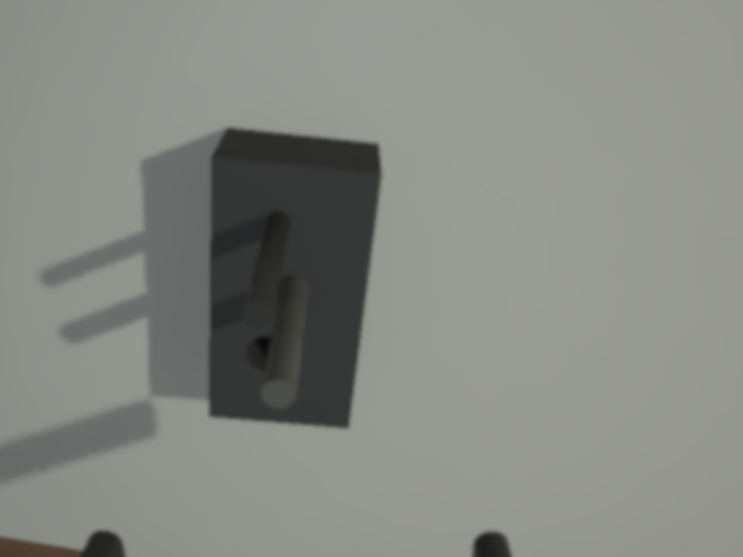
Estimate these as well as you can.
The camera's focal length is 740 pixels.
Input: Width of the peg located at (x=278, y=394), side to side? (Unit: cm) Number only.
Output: 0.6
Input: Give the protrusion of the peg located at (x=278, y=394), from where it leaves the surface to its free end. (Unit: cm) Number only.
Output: 4.1
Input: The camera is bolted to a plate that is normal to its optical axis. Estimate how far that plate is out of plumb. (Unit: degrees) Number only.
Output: 64
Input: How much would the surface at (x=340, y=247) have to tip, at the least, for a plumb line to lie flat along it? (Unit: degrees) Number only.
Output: 90
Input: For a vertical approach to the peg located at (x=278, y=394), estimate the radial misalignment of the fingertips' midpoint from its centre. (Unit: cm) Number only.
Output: 1.8
